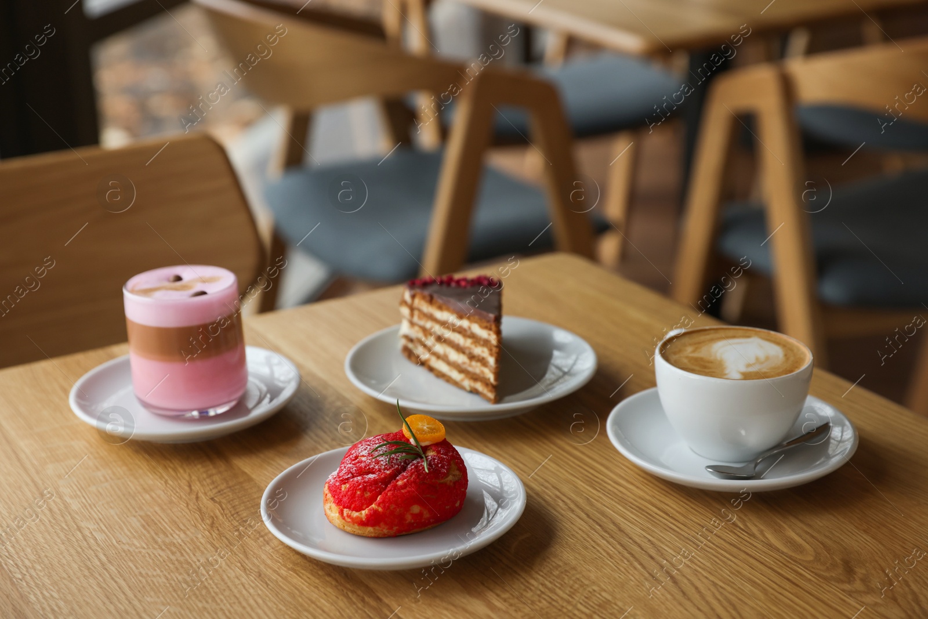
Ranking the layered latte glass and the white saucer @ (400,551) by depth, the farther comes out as the layered latte glass.
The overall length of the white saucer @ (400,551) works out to 15 cm.
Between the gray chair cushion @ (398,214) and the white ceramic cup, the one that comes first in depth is the white ceramic cup.
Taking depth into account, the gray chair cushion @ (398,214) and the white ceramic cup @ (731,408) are 109 cm apart.
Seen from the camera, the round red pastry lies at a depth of 79 cm.
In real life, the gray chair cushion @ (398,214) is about 45 cm long.
